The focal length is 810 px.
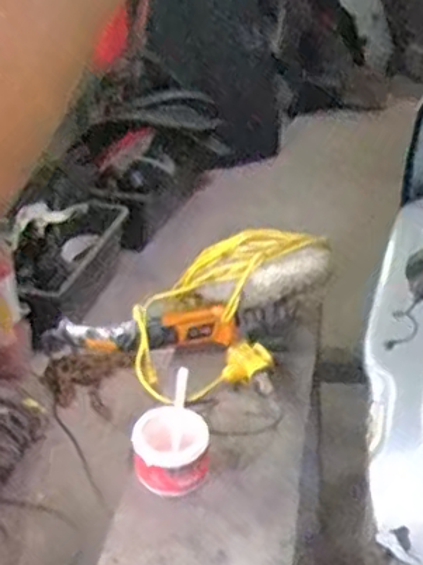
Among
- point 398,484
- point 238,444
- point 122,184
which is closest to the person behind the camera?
point 398,484

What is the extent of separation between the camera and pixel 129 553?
1.05m

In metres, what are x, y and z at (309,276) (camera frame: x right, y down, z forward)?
(0.163, -0.010, 1.337)

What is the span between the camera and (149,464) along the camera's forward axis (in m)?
1.11

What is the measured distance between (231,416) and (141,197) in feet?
5.08

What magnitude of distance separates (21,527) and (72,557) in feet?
0.44

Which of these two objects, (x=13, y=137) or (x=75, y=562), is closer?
(x=13, y=137)

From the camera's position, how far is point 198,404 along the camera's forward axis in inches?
49.81

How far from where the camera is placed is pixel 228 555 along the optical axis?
108.5cm

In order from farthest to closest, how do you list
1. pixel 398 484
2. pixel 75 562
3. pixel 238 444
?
pixel 75 562 > pixel 238 444 > pixel 398 484

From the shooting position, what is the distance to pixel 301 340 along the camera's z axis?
1.53m

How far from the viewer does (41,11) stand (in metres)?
0.31

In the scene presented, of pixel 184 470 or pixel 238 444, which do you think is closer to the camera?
pixel 184 470

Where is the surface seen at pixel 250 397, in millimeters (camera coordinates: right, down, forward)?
(63, 183, 1282)

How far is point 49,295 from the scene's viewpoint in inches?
92.50

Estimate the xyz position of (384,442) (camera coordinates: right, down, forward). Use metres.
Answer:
(0.203, 0.187, 0.940)

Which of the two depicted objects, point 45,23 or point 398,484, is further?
point 398,484

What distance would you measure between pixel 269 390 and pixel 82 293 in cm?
130.1

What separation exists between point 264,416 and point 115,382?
1075 mm

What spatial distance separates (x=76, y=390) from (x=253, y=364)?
1087mm

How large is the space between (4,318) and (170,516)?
4.090 feet

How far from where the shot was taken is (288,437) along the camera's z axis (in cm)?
117.0

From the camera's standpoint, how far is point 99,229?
2595 mm
